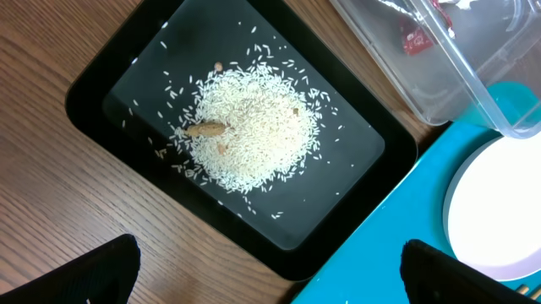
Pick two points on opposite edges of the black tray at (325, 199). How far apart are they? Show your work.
Real size ~ 26.9 cm
Edges: (127, 20), (363, 219)
Size in pixels = sqrt((363 - 127)**2 + (219 - 20)**2) = 309 px
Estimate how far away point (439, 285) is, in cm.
7.5
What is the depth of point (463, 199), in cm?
31.7
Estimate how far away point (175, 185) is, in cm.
26.1
